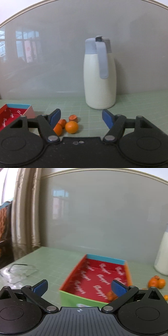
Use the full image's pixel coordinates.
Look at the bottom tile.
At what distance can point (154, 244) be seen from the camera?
0.45 meters

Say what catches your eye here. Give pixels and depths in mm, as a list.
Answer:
- open cardboard box (105, 259): 380 mm

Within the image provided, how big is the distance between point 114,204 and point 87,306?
494mm

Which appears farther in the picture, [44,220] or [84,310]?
[44,220]

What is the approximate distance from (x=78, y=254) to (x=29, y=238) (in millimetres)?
375

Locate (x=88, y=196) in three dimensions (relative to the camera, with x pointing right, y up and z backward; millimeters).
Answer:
(30, 315, -491)

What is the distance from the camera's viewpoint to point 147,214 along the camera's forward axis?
16.44 inches

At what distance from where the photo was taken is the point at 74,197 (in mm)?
513

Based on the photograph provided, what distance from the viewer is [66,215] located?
56.4 cm

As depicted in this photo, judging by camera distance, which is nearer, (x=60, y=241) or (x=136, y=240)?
(x=136, y=240)

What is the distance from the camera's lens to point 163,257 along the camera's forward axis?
0.36m

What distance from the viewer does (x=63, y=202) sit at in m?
0.54

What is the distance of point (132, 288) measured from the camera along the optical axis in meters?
0.09

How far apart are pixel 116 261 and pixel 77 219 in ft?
1.10

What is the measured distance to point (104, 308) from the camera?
0.06m

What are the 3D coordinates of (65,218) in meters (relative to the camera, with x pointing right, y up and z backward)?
(-0.115, 0.208, -0.572)

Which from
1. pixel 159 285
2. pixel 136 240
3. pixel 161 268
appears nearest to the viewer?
pixel 159 285

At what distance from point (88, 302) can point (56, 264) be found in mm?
268
